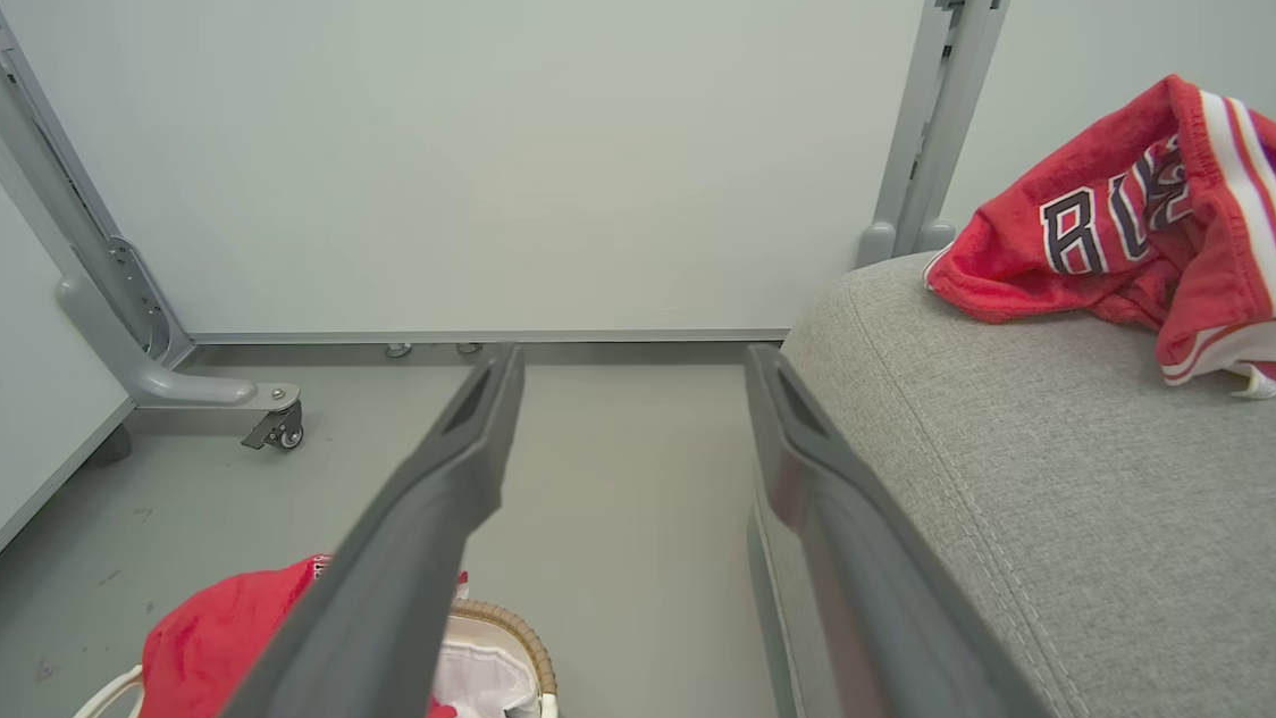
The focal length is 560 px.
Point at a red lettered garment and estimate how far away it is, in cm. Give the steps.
Position in the image: (1166, 228)
Endpoints: (1130, 322), (1208, 92)
Span in the image = sqrt((1208 - 1130)^2 + (322 - 92)^2) = 243 px
Actual span: about 11.4 cm
Depth = focal length * actual span / span in the image = 560 * 11.4 / 243 = 26.3 cm
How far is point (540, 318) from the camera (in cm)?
76.4
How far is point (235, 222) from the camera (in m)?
0.692
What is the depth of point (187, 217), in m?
0.690
